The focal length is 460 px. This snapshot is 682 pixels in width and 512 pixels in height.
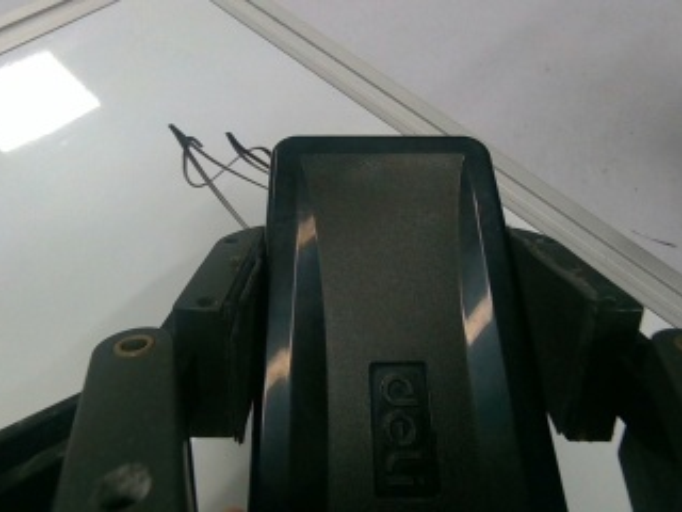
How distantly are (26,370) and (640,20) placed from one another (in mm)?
303

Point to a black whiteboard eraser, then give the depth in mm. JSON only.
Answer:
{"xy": [384, 321], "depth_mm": 81}

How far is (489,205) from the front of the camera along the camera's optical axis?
9.2 cm

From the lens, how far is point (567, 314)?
0.07 m

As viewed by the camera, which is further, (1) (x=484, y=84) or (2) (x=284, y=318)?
(1) (x=484, y=84)

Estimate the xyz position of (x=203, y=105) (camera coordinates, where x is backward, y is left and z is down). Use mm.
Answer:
(-173, 52, -57)

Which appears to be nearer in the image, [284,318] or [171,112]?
[284,318]

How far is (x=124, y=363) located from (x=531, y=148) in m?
0.17

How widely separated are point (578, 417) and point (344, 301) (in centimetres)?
4.1

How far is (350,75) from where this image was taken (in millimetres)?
190

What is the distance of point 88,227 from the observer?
0.14 metres

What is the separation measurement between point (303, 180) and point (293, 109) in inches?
3.73

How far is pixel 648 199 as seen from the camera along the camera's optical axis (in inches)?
6.87

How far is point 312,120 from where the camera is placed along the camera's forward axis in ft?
0.58

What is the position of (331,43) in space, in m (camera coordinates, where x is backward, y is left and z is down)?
(-0.202, 0.004, -0.093)

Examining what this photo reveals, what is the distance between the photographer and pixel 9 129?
0.522 ft

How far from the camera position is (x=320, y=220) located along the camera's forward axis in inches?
3.51

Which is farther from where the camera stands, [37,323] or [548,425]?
[37,323]
